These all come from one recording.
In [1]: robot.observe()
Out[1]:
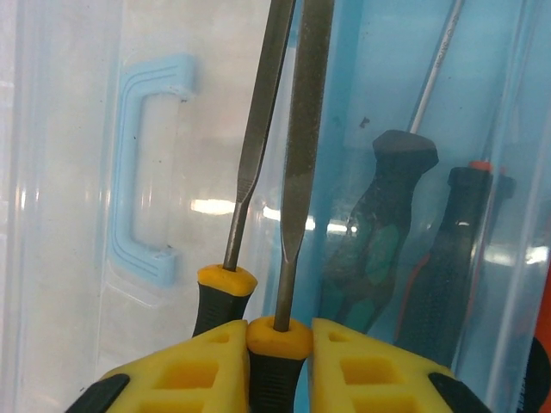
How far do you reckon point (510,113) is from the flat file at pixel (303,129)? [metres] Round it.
0.11 meters.

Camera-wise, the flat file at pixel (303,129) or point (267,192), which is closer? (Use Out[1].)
The flat file at pixel (303,129).

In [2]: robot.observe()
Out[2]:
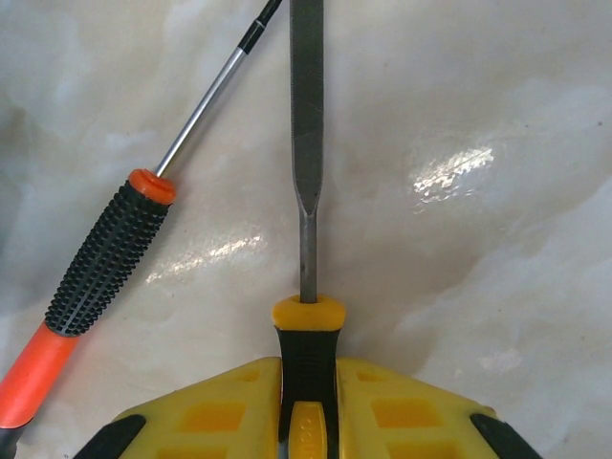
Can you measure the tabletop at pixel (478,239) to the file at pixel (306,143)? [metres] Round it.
0.05 meters.

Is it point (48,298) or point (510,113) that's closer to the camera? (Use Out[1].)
Point (510,113).

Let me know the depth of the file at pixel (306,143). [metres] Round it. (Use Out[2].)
0.09 meters.

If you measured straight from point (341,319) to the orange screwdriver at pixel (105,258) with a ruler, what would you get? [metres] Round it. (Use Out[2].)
0.06 meters.

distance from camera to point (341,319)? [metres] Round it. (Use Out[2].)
0.09 meters.

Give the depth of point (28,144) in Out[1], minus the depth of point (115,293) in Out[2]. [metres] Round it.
0.14 meters.

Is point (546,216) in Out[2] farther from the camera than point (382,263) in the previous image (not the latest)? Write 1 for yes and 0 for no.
0

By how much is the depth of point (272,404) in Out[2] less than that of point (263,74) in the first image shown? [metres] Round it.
0.02 meters.

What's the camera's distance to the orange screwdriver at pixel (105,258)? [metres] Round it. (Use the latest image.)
0.09 meters.

